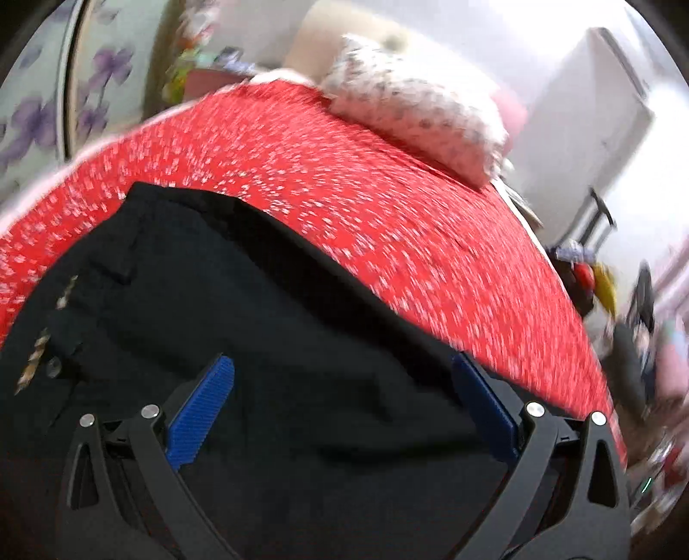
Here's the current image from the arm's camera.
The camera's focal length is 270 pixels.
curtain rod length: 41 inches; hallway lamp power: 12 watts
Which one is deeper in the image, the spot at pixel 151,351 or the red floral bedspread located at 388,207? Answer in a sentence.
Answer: The red floral bedspread located at 388,207 is further away.
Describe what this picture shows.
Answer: A two-fingered gripper with blue pads is held over a black garment spread on a bed with a red and white patterned cover, with a pillow at the far end.
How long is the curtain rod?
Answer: The curtain rod is 41 inches long.
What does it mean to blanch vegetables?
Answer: Boil briefly, then cool in ice water
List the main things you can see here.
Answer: Gripper, black garment, bed, patterned cover, pillow
